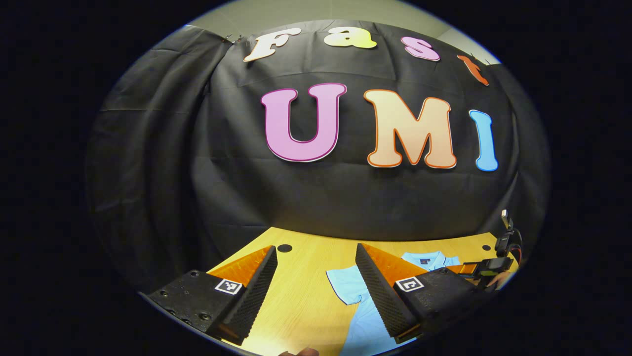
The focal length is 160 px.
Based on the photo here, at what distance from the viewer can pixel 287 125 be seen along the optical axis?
52.2 cm

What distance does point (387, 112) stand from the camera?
0.434 meters

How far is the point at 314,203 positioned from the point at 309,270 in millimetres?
258

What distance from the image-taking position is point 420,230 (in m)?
0.472

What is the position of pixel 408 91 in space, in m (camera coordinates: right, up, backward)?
(0.334, 0.365, -0.411)

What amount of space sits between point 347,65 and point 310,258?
31.71 inches

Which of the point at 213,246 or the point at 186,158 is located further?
the point at 213,246

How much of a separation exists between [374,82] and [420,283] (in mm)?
621

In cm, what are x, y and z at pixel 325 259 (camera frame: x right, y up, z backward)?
(2.9, -27.8, -43.4)

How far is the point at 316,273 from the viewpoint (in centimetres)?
36.9

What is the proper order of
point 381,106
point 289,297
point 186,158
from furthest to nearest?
1. point 186,158
2. point 381,106
3. point 289,297

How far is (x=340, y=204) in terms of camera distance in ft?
1.729

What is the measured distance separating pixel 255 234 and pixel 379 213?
21.16 inches

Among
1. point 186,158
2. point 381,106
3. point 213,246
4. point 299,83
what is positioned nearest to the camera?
point 381,106

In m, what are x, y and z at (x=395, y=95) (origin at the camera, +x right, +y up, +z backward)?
(0.274, 0.331, -0.421)

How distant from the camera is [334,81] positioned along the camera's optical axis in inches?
18.48

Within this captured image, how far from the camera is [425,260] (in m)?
0.348

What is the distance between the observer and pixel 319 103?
47.6 cm

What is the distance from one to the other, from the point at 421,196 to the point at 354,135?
0.327 m

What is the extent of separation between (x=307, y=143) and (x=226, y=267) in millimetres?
473

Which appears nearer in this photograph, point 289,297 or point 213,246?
point 289,297

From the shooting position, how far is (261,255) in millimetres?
119

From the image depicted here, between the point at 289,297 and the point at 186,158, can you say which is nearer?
the point at 289,297
